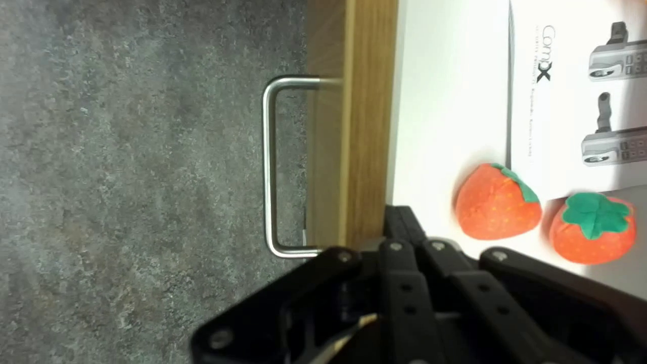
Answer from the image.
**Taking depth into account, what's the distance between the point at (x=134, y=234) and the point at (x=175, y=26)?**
Roughly 55.3 cm.

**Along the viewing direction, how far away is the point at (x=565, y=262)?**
Roughly 32.1 cm.

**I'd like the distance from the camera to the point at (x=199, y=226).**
Roughly 102.2 cm.

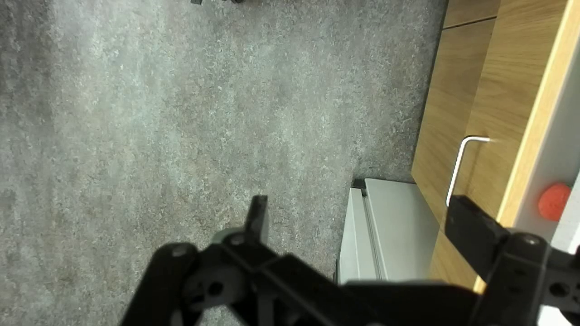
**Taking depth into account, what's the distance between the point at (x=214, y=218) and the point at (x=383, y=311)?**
Roughly 142.0 cm.

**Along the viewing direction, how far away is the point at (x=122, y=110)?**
Roughly 133.2 cm.

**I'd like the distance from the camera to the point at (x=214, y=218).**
Roughly 144.3 cm.

